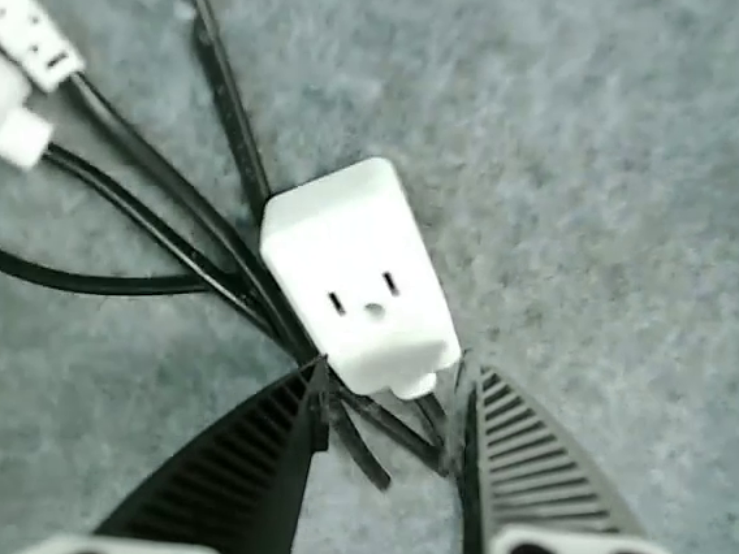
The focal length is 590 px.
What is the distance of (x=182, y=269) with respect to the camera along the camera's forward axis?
13.7 centimetres

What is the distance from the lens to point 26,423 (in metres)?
0.155

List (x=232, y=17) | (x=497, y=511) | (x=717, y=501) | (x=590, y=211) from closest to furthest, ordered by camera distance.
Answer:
(x=497, y=511), (x=232, y=17), (x=590, y=211), (x=717, y=501)

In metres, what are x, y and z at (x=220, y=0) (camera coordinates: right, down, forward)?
(-0.028, -0.053, 0.113)

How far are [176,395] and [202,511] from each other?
0.074 meters

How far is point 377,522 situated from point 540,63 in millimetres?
135

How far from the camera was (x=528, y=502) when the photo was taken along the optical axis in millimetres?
84

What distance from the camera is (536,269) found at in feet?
0.467

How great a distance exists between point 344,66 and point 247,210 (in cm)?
3.7

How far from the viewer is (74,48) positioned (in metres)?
0.115

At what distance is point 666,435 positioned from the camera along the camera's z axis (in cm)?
16.8

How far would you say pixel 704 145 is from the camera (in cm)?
13.1

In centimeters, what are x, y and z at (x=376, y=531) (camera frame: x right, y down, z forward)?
(0.2, 7.8, 17.9)

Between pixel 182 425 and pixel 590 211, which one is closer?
pixel 590 211

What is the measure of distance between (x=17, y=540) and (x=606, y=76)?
203 millimetres

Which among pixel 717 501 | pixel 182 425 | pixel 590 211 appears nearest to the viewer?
pixel 590 211

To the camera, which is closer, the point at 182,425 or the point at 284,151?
the point at 284,151

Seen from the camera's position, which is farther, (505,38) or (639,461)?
(639,461)

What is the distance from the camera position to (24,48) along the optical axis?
10.6 cm

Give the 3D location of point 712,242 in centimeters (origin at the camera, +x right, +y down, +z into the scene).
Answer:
(8.1, -0.8, 14.1)

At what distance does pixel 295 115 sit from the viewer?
0.123 meters

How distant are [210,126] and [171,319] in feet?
0.160

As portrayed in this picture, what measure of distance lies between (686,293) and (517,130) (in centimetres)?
6.2
